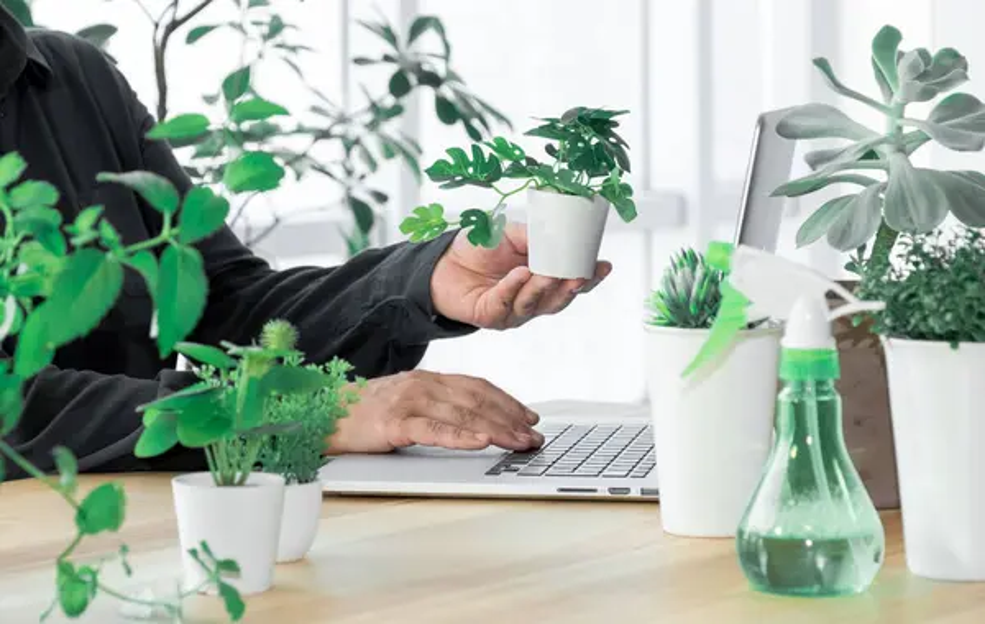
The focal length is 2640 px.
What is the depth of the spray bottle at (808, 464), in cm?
178.9
